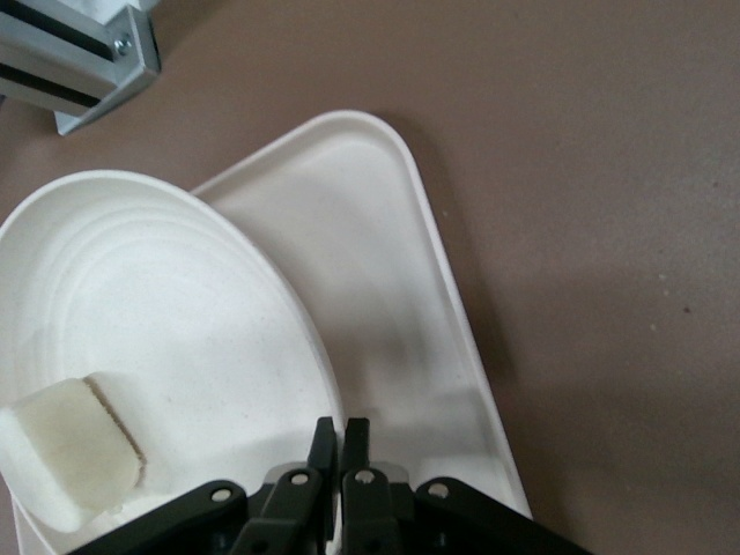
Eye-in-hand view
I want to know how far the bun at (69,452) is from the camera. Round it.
0.20 metres from the camera.
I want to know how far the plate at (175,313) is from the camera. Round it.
0.20 metres from the camera.
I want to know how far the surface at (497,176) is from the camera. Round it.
0.16 metres from the camera.
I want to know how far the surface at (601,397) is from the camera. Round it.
0.15 metres from the camera.
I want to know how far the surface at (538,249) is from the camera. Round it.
0.15 metres from the camera.
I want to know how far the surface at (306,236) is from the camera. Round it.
0.20 metres from the camera.
